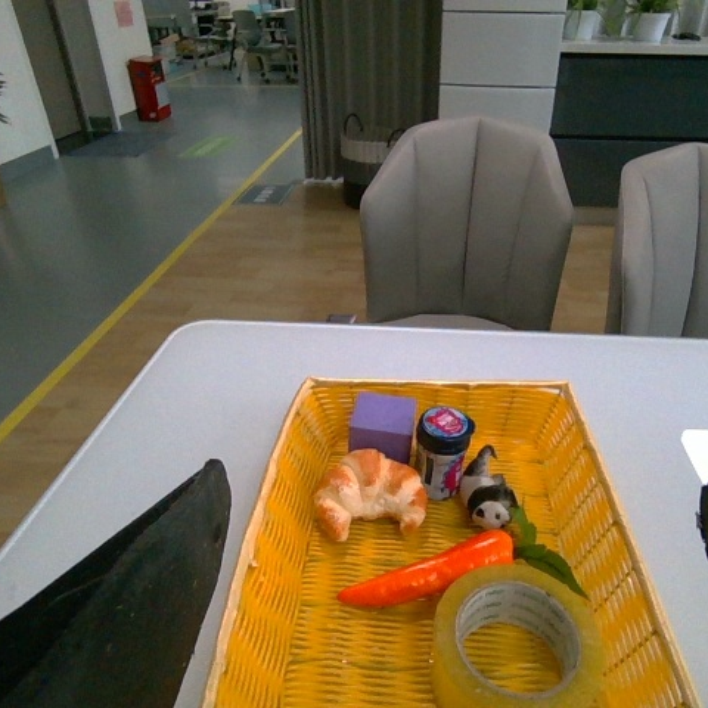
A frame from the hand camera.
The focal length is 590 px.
| the basket at x=294, y=649 L/R of the gripper | left |
| the tape at x=519, y=596 distance from fingertips | 14 inches |
| the basket at x=294, y=649 along-axis offset from the fingertips | 7 inches |
